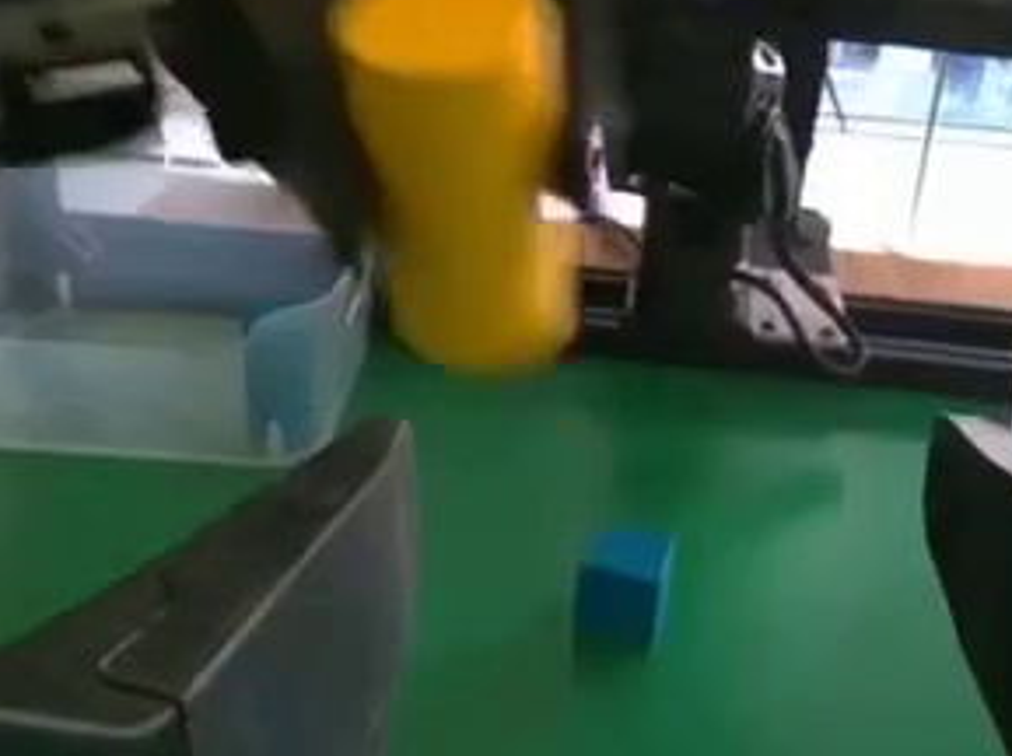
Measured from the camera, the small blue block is 40 centimeters away.
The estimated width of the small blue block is 3 centimeters.
